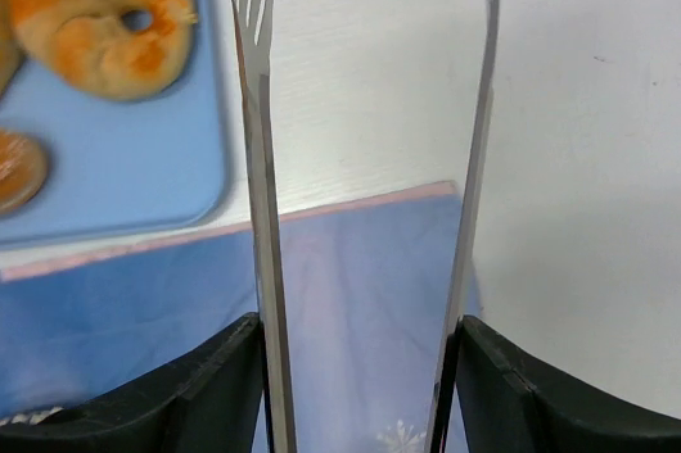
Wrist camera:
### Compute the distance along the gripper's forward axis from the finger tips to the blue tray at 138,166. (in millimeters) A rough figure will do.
About 183mm.

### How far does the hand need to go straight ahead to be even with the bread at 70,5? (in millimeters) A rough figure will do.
Approx. 223mm.

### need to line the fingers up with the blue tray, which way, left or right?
Left, that's it.

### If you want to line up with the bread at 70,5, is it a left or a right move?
left

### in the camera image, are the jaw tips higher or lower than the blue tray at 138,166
In the camera image, the jaw tips appear lower than the blue tray at 138,166.

